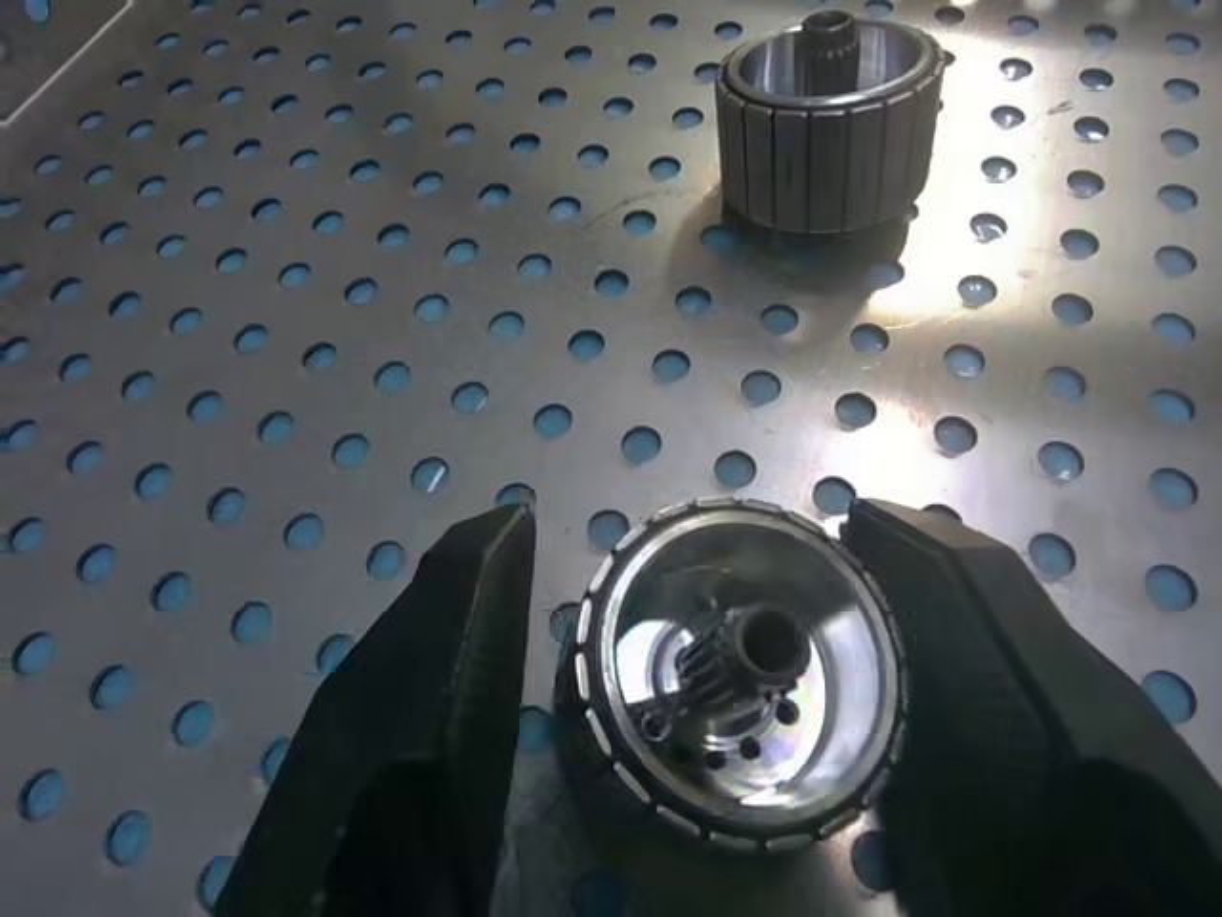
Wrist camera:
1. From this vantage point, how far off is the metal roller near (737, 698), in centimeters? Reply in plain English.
The metal roller near (737, 698) sits 8.5 centimeters from the camera.
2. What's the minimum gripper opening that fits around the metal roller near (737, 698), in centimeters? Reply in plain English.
A grasp on the metal roller near (737, 698) requires a jaw opening of about 4.0 centimeters.
